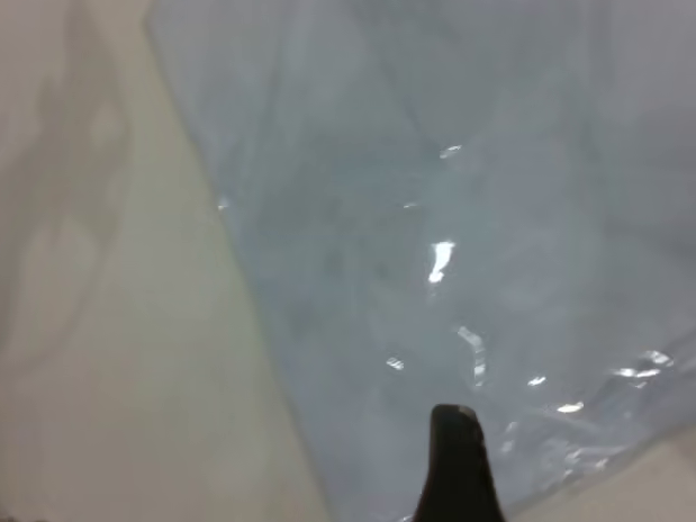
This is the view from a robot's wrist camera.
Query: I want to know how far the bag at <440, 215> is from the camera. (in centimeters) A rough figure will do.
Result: 23
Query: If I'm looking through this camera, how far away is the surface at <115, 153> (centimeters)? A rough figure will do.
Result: 38
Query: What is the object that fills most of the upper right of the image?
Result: A translucent plastic bag or sheet
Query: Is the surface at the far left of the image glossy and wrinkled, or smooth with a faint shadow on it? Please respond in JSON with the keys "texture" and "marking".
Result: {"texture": "smooth", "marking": "faint shadow"}
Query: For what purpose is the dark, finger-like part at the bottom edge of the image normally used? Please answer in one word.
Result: Gripping
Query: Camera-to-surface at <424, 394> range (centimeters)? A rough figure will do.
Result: 24
